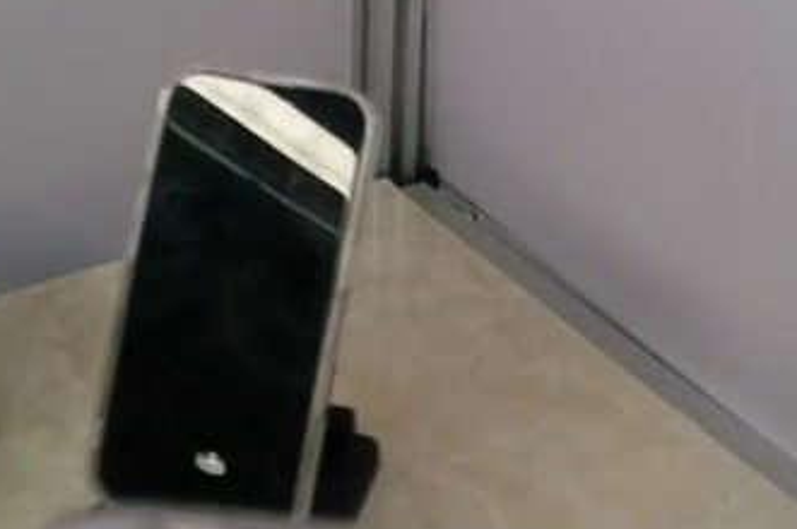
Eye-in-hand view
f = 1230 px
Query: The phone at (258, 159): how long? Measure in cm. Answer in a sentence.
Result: From one end to the other, the phone at (258, 159) is roughly 14 centimetres.
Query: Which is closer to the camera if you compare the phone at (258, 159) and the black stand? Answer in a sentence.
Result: Comparing the phone at (258, 159) with the black stand, the nearer to the camera is the phone.
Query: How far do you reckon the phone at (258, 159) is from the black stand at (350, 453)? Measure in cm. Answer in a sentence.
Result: The distance separating the phone at (258, 159) and the black stand at (350, 453) is roughly 14 centimetres.
